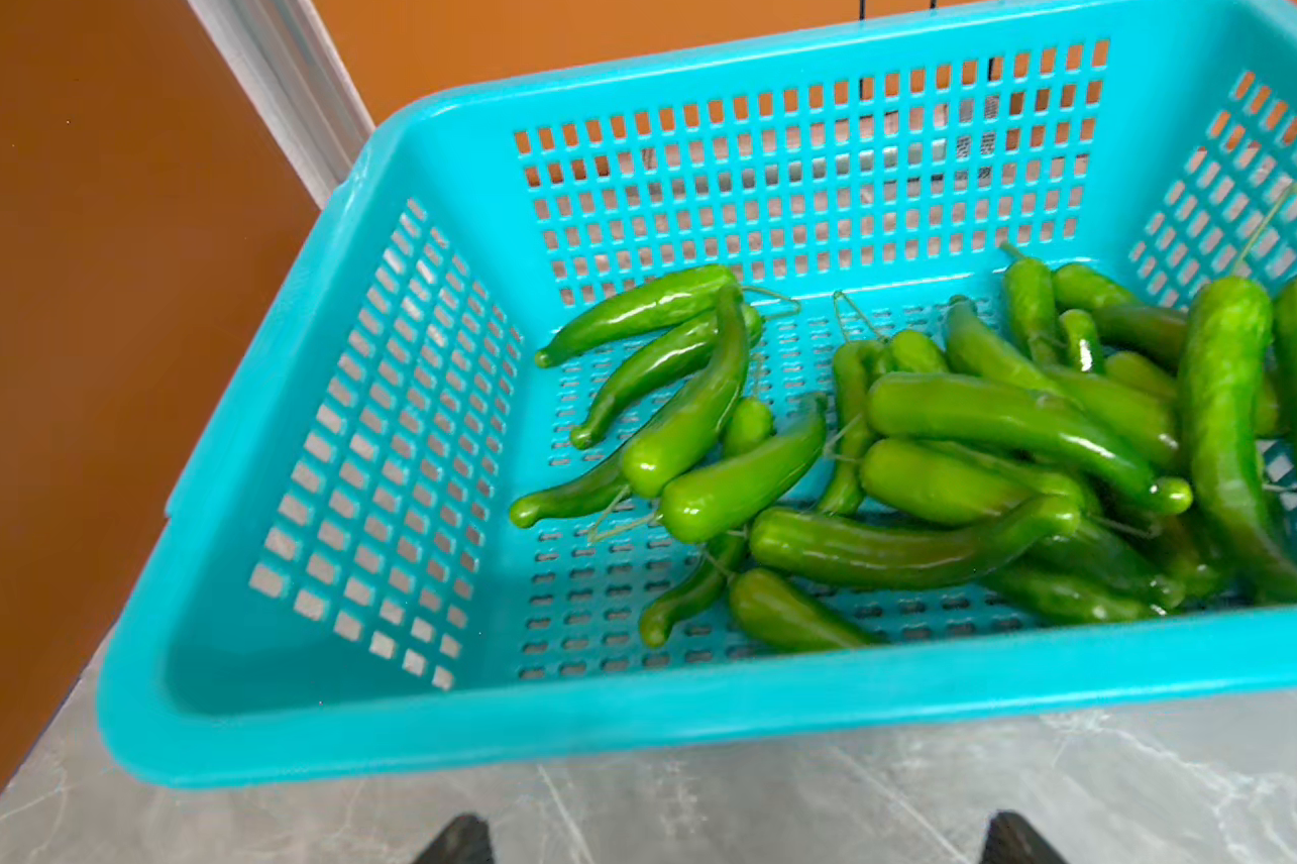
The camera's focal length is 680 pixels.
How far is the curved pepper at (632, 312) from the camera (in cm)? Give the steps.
Physical span: about 9.3 cm
Opposite edges: (546, 344), (735, 276)
Span in pixels = sqrt((735 - 546)^2 + (344 - 276)^2) = 201 px
Distance = focal length * physical span / span in pixels = 680 * 9.3 / 201 = 31.5 cm
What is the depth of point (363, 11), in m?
0.398
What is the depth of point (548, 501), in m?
0.252
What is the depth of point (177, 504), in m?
0.168
